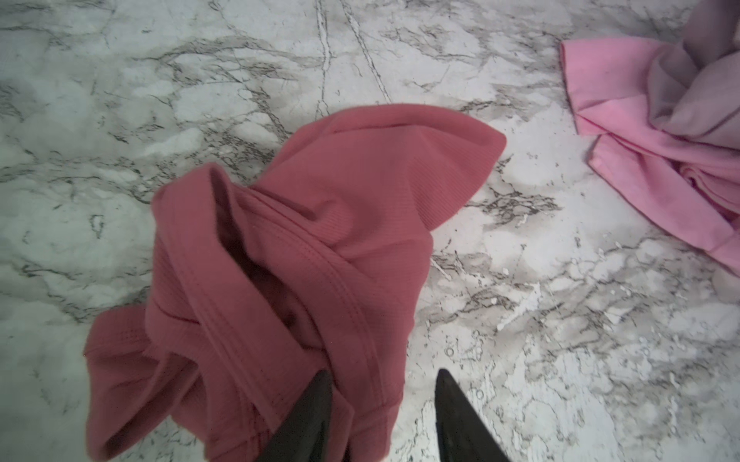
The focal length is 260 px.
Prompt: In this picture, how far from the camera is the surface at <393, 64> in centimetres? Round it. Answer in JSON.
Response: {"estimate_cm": 23}

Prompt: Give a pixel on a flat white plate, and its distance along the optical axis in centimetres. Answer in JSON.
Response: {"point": null, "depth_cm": null}

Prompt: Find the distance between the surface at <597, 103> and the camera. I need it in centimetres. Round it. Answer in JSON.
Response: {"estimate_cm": 23}

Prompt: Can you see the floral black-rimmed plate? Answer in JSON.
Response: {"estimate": false}

